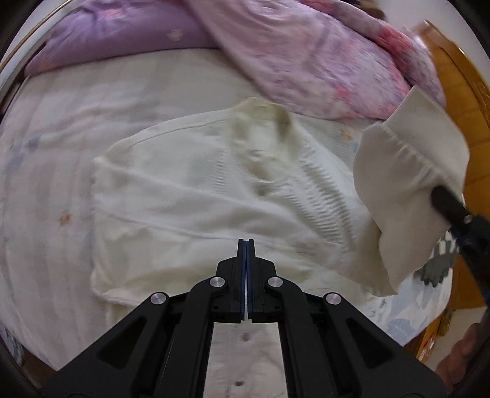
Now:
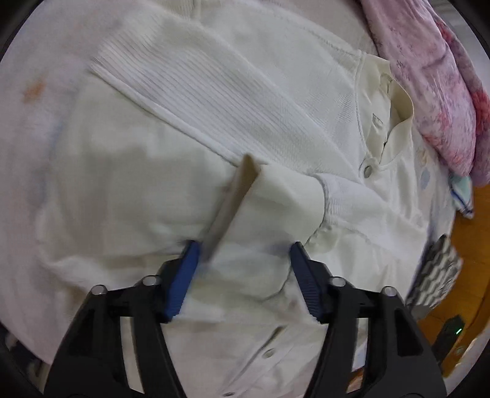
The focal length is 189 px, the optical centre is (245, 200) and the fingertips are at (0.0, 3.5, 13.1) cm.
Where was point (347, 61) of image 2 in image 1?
[215, 128]
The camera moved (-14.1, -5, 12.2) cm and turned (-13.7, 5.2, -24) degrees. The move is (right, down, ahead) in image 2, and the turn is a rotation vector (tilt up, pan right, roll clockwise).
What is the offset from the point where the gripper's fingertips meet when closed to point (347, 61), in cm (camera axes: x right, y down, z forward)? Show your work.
In image 1: (215, 128)
Lens distortion: too large to triangulate
Depth by eye ≈ 17.3 cm
Right of the camera ≈ 13.5 cm
Down from the camera ≈ -18.3 cm
From the fingertips = (right, down, depth) - fingertips = (13.5, -18.3, 17.3) - (0.0, 3.5, 13.1) = (13.5, -21.8, 4.2) cm
Is that point where the fingertips would close? no
